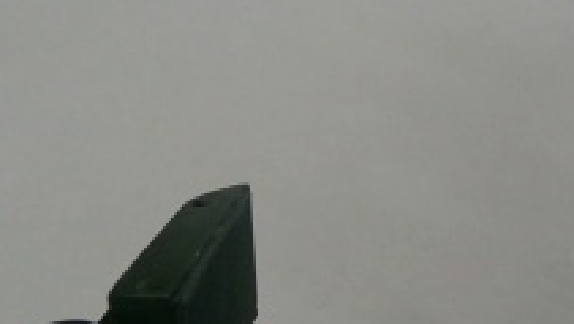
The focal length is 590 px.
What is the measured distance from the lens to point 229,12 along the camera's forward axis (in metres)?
0.248

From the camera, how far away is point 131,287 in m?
0.073

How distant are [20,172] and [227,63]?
85mm

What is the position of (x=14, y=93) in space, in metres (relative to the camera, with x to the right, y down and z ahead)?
(-0.107, -0.027, 0.257)

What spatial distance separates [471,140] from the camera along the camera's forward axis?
18.3 cm

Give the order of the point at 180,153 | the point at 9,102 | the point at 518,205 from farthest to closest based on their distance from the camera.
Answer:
the point at 9,102
the point at 180,153
the point at 518,205

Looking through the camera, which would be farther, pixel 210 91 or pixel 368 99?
pixel 210 91

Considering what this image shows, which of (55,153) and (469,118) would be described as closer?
(469,118)

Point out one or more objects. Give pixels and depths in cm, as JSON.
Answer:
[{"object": "white counter", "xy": [412, 50], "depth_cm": 21.0}]

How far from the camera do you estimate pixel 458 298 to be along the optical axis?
0.158 meters

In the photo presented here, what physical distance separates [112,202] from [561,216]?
0.480 feet

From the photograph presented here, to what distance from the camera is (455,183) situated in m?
0.177

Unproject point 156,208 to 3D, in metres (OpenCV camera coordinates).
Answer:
(-0.042, 0.016, 0.205)

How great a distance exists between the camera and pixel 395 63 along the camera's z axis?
208mm

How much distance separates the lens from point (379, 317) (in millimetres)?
162

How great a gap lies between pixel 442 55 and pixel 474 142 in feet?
0.127

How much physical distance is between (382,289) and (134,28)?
15.7 centimetres

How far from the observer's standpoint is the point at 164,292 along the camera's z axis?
2.78 inches
